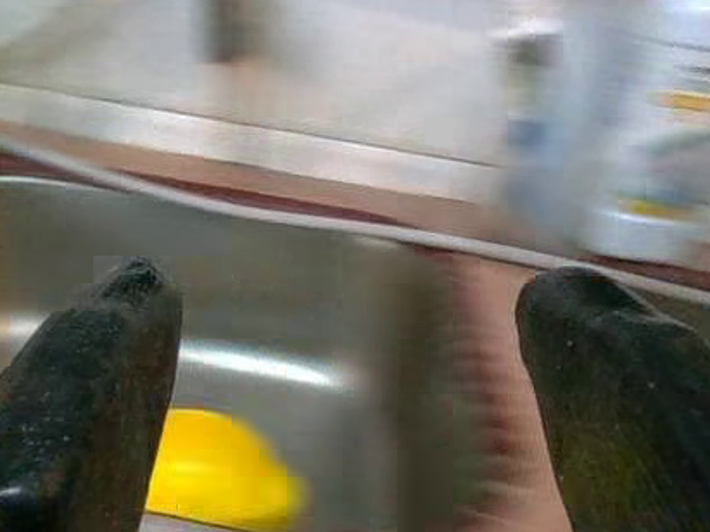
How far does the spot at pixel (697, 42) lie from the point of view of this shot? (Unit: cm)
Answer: I'd estimate 49 cm.
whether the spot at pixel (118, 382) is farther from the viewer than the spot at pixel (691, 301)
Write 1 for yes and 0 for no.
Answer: 0
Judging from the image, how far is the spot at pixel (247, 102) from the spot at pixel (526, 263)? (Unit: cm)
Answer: That's roughly 27 cm.
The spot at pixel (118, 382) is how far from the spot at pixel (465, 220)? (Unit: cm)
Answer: Roughly 53 cm in a straight line.
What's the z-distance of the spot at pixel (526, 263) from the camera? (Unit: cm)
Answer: About 52 cm.
